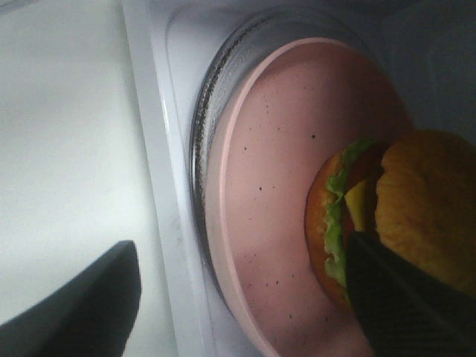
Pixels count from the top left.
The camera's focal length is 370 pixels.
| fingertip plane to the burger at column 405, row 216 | 2.6 inches |
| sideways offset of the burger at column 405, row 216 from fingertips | right by 3.4 inches |
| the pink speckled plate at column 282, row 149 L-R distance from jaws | right by 1.2 inches |
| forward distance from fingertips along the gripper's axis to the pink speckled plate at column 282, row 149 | 4.8 inches |
